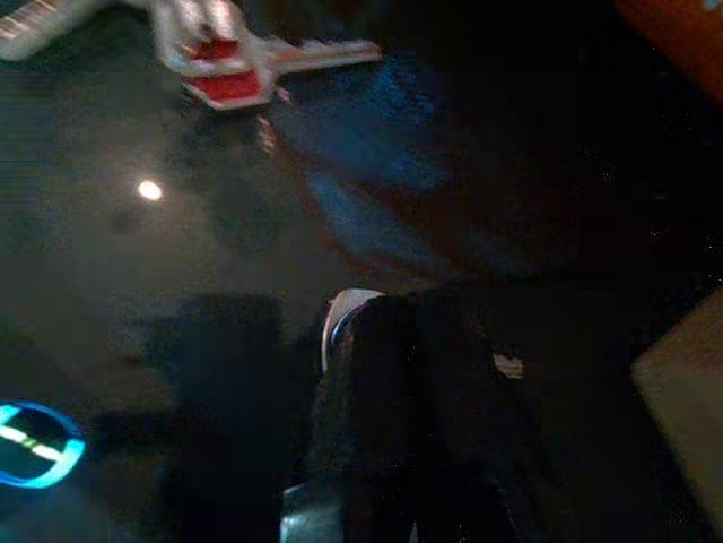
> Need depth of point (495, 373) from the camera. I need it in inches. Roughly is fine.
around 3 in
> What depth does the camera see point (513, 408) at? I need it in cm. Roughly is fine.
around 6 cm
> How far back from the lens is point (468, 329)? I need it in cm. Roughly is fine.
around 8 cm
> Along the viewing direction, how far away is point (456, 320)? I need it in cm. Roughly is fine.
around 8 cm
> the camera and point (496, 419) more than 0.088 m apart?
no
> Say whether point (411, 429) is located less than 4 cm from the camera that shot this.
no
